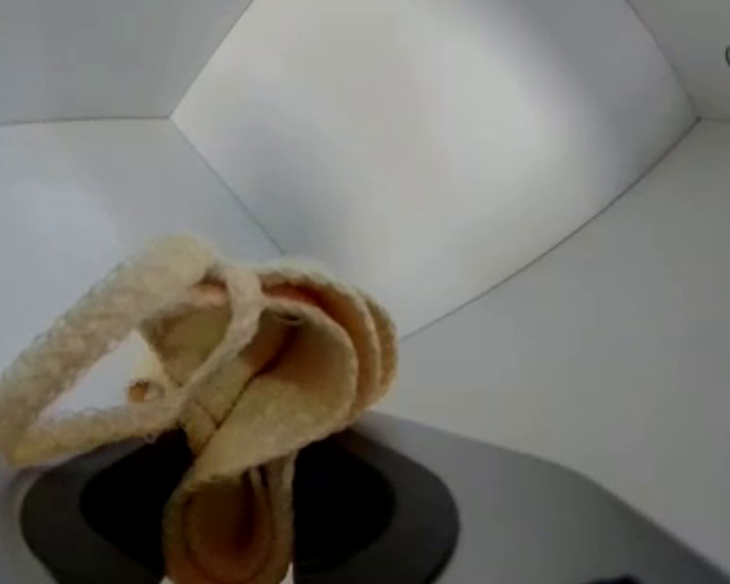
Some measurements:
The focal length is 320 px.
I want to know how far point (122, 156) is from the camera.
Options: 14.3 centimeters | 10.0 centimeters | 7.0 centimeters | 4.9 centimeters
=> 14.3 centimeters
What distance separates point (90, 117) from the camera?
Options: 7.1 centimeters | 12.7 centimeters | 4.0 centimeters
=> 12.7 centimeters
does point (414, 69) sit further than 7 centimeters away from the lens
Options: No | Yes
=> Yes
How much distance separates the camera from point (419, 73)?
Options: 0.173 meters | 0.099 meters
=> 0.173 meters
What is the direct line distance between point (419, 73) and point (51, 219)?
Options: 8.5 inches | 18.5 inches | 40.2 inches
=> 8.5 inches
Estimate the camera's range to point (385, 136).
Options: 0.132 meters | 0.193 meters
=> 0.193 meters
